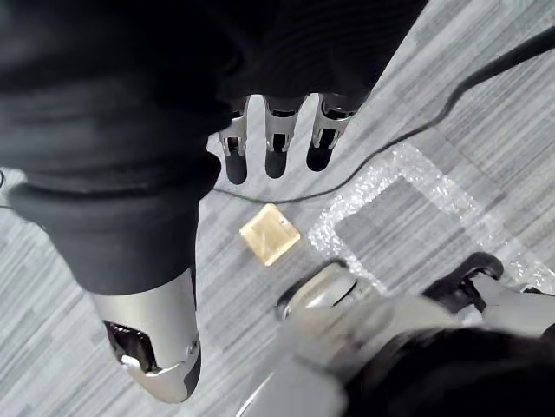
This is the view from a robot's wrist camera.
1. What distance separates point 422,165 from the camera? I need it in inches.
I'd estimate 21.6 in.
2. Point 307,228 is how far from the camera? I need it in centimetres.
I'd say 59.2 cm.
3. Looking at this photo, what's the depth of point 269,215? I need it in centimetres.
Somewhere near 60.6 cm.
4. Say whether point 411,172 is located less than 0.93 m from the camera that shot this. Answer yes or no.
Yes.
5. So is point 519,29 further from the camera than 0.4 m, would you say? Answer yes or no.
Yes.
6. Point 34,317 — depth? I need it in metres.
0.748 m, roughly.
